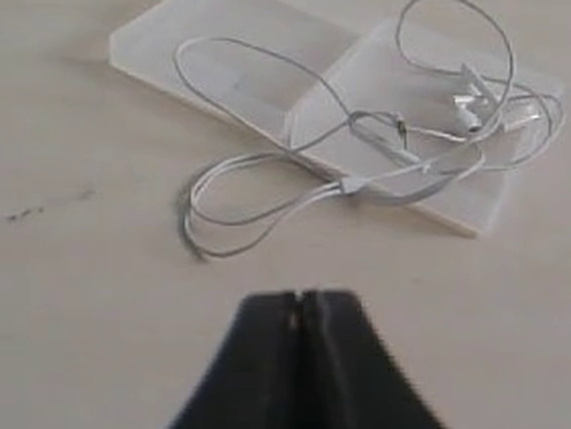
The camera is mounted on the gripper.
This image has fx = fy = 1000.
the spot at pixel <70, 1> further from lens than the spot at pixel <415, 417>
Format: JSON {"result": true}
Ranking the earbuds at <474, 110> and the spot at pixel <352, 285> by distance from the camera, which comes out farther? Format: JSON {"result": "earbuds at <474, 110>"}
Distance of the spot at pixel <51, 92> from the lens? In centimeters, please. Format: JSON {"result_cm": 42.9}
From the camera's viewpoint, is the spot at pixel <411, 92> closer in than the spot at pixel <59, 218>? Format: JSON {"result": false}
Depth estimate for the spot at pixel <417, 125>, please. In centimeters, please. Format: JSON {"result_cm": 45.3}
